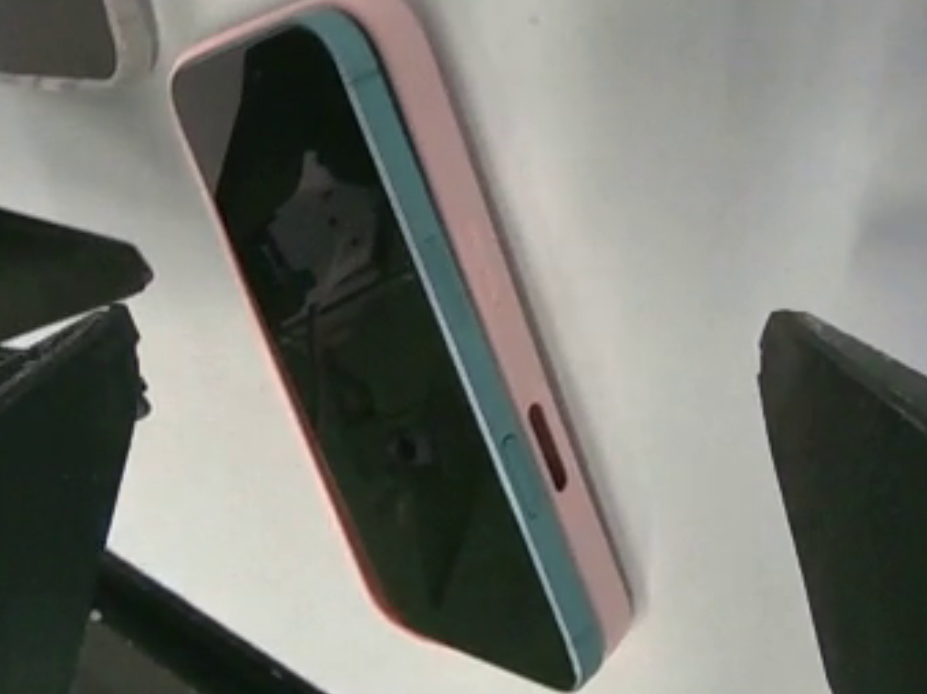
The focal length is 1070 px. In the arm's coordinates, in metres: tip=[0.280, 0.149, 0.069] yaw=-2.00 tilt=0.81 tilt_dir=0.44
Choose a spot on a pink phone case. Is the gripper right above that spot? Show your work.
Pink phone case: pixel (381, 12)
Going straight down, the gripper lands at: (640, 213)
Gap right in the image: about -0.051 m
Gap up in the image: about 0.029 m
Image right, in the arm's axes = (cos(yaw), sin(yaw)) = (cos(-2.00), sin(-2.00)) = (-0.416, -0.909)
Image up, in the arm's axes = (-sin(yaw), cos(yaw)) = (0.909, -0.416)
Move = gap right * image right + gap up * image up = -0.051 * (-0.416, -0.909) + 0.029 * (0.909, -0.416) = (0.048, 0.034) m
Goal = tip + move = (0.280, 0.149) + (0.048, 0.034) = (0.328, 0.183) m
Distance to move = sqrt(0.048^2 + 0.034^2) = 0.059 m
Lined up (within 0.02 m)? 0.059 >= 0.02, so no
